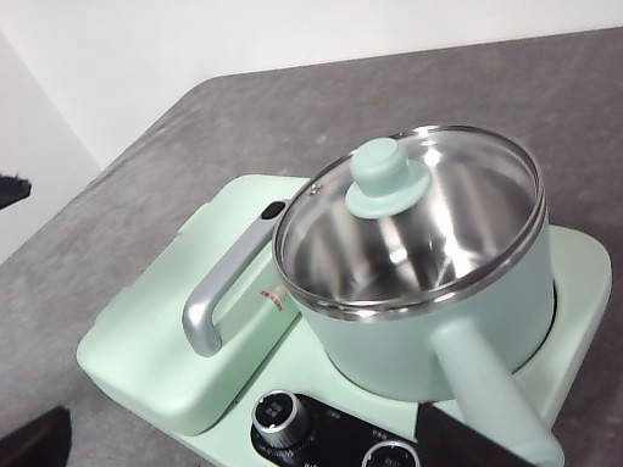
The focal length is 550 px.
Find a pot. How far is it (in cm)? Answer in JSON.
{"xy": [412, 246], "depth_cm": 31.5}
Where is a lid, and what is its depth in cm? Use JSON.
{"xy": [412, 222], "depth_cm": 31.0}
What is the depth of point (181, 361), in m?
0.406
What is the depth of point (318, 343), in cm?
40.4
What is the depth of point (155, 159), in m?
0.911
